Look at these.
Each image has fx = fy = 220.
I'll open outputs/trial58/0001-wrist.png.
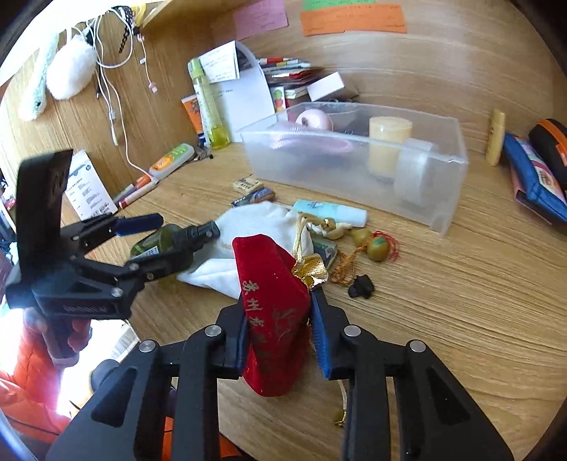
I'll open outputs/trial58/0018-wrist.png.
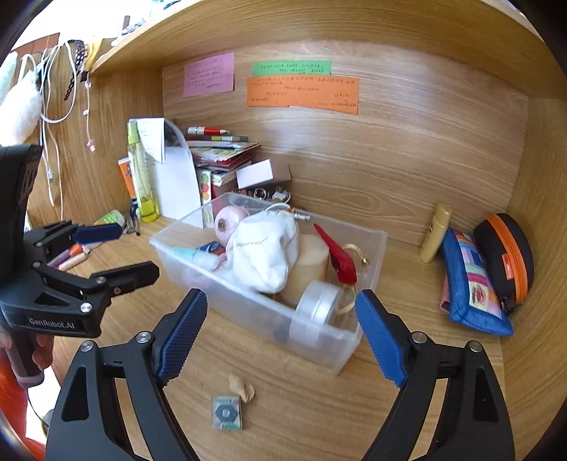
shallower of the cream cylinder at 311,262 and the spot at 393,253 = cream cylinder at 311,262
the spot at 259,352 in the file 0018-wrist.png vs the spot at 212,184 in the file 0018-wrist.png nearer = spot at 259,352 in the file 0018-wrist.png
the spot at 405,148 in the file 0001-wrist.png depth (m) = 0.14
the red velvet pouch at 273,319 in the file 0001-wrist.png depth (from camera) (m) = 0.09
